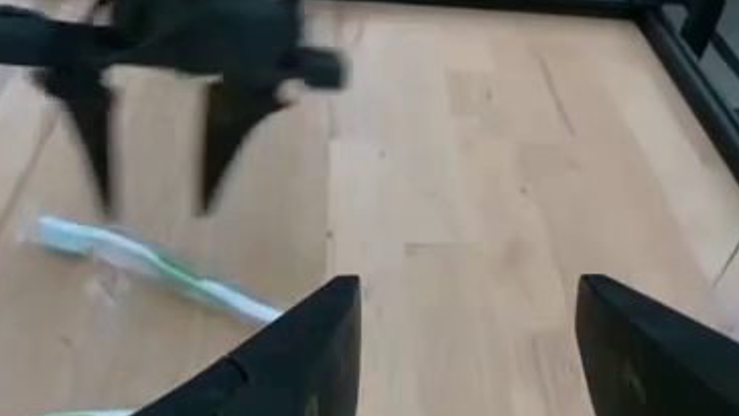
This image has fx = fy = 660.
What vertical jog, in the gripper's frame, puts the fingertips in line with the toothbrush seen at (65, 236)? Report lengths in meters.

down 0.101

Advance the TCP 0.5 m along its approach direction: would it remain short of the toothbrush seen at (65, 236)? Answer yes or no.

No.

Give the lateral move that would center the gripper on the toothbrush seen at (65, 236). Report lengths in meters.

left 0.205

